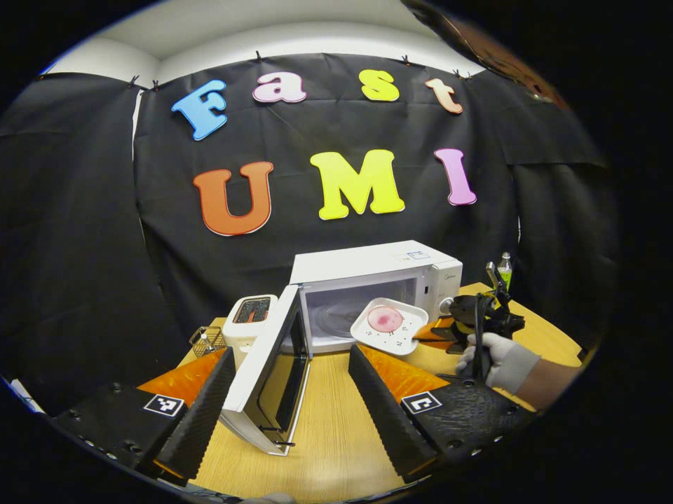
Guess how far the point at column 331, row 227 is from the lens. Answer in inches. Format: JSON
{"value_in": 31.0}
From the camera, how far is the point at column 162, row 134? Answer in inches. Format: JSON
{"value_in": 22.3}
Give me the depth of the point at column 418, row 168. Answer in inches. Format: JSON
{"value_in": 31.8}
Give the 3D distance separating the point at column 162, row 134 and the point at column 427, row 348. Answer in inches. Format: JSON
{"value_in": 47.6}
